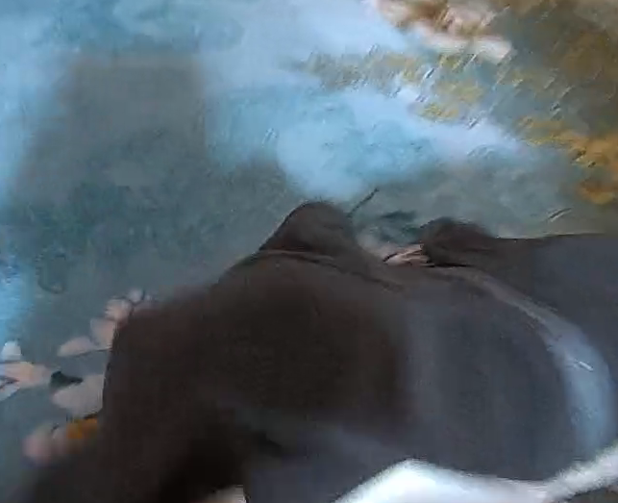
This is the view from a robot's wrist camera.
I need to know which is nearer the camera, the surface at <591, 115> or the surface at <224, 190>. -> surface at <224, 190>
Please report the distance between the lens and the surface at <491, 231>. Report lengths in millimetres. -> 349
What is the distance between the camera and the surface at <235, 24>, in millimetres? -> 485
how far away is the surface at <95, 194> from the surface at <591, 115>
Report lengths in millimetres. -> 432
which is deeper the surface at <95, 194> or the surface at <432, 126> -> surface at <432, 126>
Along the viewing direction, how far away is the surface at <185, 71>, in millimetres? -> 418
Between the surface at <235, 24> and the surface at <432, 126>, what's the distance, in millimetres? -> 192
